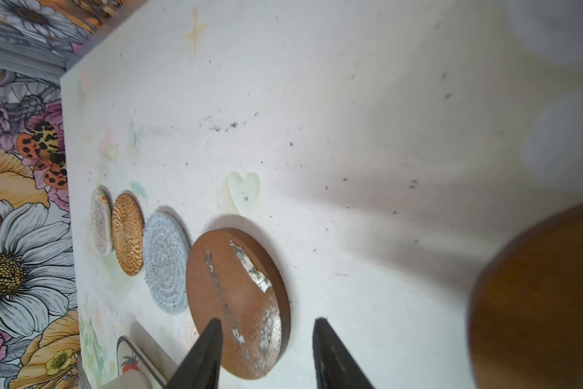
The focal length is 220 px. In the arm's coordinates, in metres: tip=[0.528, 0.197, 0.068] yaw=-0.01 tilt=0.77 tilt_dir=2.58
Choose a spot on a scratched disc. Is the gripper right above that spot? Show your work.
Scratched disc: at (235, 284)
Where the gripper would land: (317, 287)
Gap right in the picture ≈ -0.061 m
Gap up in the picture ≈ -0.011 m
Picture right, in the arm's axes = (cos(yaw), sin(yaw)) = (cos(-0.01), sin(-0.01)) = (1.000, -0.010)
Picture up, in the arm's axes = (-sin(yaw), cos(yaw)) = (0.010, 1.000)
Move = gap right · picture right + gap up · picture up = -0.061 · (1.000, -0.010) + (-0.011) · (0.010, 1.000) = (-0.061, -0.010) m
Goal = tip + move = (0.528, 0.197) + (-0.061, -0.010) = (0.467, 0.187) m
Distance to move = √((-0.061)² + (-0.010)²) = 0.062 m
Lined up (within 0.02 m)? 0.062 ≥ 0.02, so no
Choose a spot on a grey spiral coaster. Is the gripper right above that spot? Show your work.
Grey spiral coaster: at (166, 243)
Where the gripper would land: (317, 287)
Gap right in the picture ≈ -0.171 m
Gap up in the picture ≈ 0.000 m
Picture right, in the arm's axes = (cos(yaw), sin(yaw)) = (cos(-0.01), sin(-0.01)) = (1.000, -0.010)
Picture up, in the arm's axes = (-sin(yaw), cos(yaw)) = (0.010, 1.000)
Move = gap right · picture right + gap up · picture up = -0.171 · (1.000, -0.010) + 0.000 · (0.010, 1.000) = (-0.171, 0.002) m
Goal = tip + move = (0.528, 0.197) + (-0.171, 0.002) = (0.357, 0.199) m
Distance to move = √((-0.171)² + 0.002²) = 0.171 m
Lined up (within 0.02 m)? 0.171 ≥ 0.02, so no
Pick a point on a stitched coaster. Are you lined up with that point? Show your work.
Stitched coaster: at (127, 222)
Where the gripper would land: (317, 287)
Gap right in the picture ≈ -0.278 m
Gap up in the picture ≈ 0.012 m
Picture right, in the arm's axes = (cos(yaw), sin(yaw)) = (cos(-0.01), sin(-0.01)) = (1.000, -0.010)
Picture up, in the arm's axes = (-sin(yaw), cos(yaw)) = (0.010, 1.000)
Move = gap right · picture right + gap up · picture up = -0.278 · (1.000, -0.010) + 0.012 · (0.010, 1.000) = (-0.278, 0.015) m
Goal = tip + move = (0.528, 0.197) + (-0.278, 0.015) = (0.250, 0.212) m
Distance to move = √((-0.278)² + 0.015²) = 0.278 m
Lined up (within 0.02 m)? 0.278 ≥ 0.02, so no
